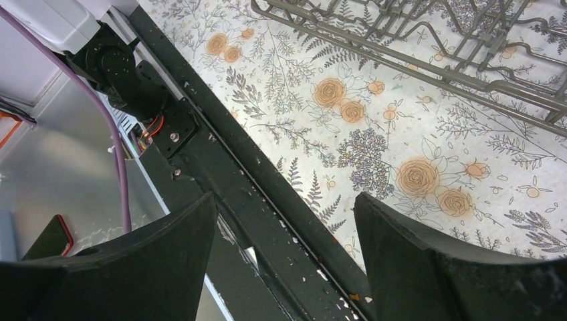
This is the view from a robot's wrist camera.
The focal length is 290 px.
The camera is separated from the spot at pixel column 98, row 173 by 50 cm.
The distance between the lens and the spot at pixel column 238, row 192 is 38 cm.
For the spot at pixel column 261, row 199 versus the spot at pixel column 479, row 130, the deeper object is the spot at pixel column 261, row 199.
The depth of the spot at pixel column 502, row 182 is 27 cm.
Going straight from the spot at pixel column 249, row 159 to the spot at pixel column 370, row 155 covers 16 cm.
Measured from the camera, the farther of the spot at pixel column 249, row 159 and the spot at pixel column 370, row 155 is the spot at pixel column 249, row 159.
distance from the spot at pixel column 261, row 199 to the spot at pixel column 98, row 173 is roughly 32 cm
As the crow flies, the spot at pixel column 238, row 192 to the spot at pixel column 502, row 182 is 29 cm.
